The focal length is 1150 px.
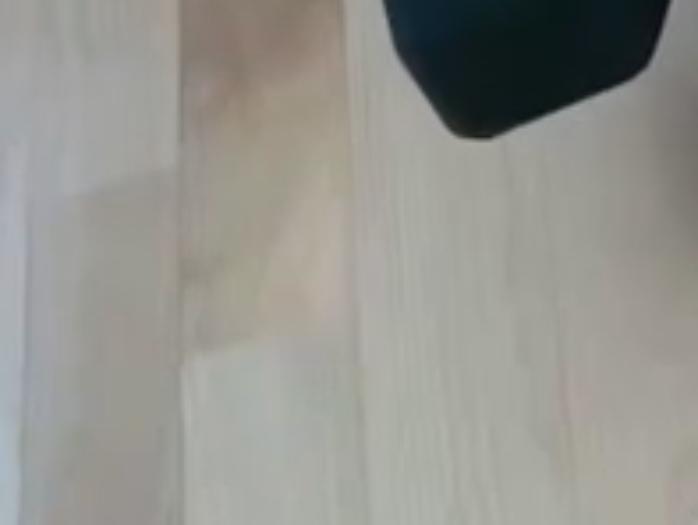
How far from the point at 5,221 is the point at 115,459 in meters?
0.075

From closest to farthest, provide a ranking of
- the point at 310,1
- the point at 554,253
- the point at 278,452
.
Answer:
the point at 554,253 < the point at 278,452 < the point at 310,1

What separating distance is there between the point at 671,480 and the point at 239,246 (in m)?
0.119

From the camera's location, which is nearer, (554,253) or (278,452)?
(554,253)

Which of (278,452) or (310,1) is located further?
(310,1)

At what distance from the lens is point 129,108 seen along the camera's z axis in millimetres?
311

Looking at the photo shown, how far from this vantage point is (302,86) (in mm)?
282

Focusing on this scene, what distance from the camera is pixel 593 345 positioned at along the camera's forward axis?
8.82 inches

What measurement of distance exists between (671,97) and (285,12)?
0.339 feet

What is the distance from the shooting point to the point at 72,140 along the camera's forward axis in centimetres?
31.9

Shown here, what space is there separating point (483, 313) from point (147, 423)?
0.288ft

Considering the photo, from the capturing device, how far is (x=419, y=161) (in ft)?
0.848

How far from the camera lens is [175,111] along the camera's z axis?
30.3 cm

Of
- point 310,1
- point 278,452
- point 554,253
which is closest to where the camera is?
point 554,253

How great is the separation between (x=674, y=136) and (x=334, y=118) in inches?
3.28

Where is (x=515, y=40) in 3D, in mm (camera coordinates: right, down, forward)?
(24, -32, 166)

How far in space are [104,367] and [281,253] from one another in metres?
0.053

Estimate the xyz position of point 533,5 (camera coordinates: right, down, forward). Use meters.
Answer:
(0.026, -0.036, 0.163)

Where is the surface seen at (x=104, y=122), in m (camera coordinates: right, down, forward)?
(-0.057, -0.034, 0.314)

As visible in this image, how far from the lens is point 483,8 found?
0.543ft

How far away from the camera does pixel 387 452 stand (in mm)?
245

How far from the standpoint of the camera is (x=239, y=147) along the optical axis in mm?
288
